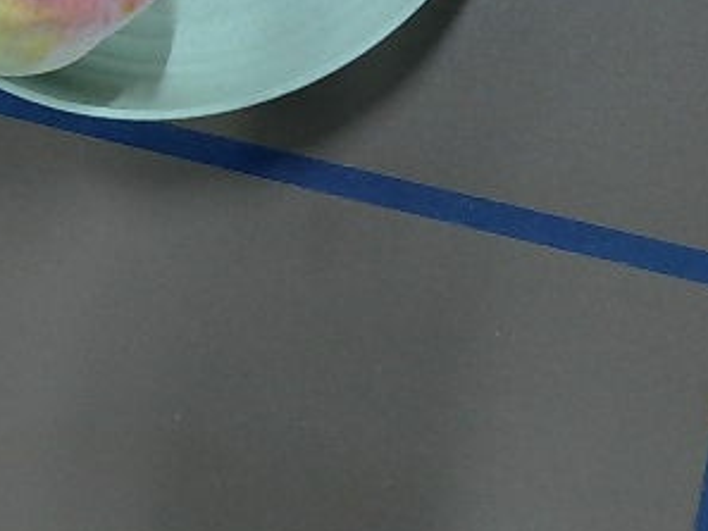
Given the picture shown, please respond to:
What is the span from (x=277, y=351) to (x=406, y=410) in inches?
1.79

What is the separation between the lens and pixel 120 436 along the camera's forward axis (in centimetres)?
36.2

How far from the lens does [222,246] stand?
1.185ft

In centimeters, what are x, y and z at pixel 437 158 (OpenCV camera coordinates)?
(2.7, -3.5, 35.8)

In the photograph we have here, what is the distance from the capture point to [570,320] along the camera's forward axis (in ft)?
1.16

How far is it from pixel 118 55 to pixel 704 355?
0.21 metres

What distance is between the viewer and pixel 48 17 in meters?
0.30

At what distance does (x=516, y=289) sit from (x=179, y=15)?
142 mm

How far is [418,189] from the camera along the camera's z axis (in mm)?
358

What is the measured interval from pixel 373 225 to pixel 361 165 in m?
0.02

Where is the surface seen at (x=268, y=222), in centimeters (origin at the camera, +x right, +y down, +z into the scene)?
(-2.8, -1.4, 36.1)

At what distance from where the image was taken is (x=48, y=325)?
364mm

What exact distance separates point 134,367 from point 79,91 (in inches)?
3.59

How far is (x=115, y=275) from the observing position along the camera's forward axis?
36.3cm

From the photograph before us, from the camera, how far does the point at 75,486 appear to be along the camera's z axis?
362 mm

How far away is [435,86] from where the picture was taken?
0.36 metres

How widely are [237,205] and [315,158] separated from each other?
3.0cm

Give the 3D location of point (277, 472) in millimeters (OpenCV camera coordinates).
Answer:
(-24, 66, 359)

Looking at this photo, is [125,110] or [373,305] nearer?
[125,110]
